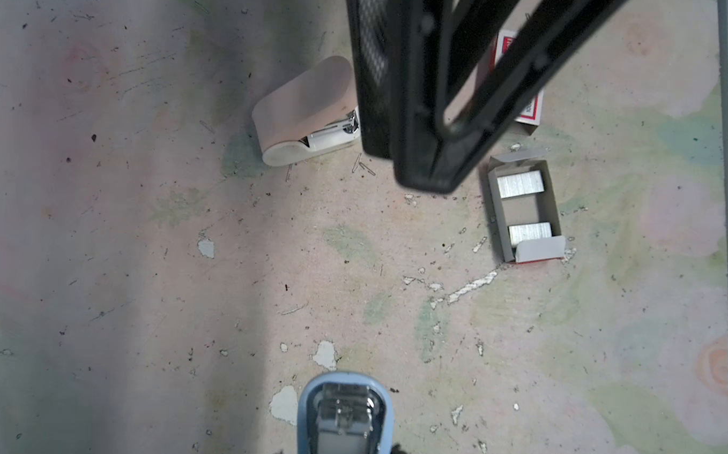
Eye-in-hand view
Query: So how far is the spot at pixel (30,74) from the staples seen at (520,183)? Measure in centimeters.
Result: 31.8 centimeters
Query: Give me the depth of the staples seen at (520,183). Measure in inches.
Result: 8.7 inches
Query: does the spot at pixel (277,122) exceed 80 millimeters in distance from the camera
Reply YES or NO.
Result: YES
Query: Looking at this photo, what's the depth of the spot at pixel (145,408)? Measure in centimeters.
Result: 19.5 centimeters
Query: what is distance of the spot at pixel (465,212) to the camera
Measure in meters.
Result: 0.223 meters
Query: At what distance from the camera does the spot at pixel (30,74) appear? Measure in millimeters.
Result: 229 millimeters
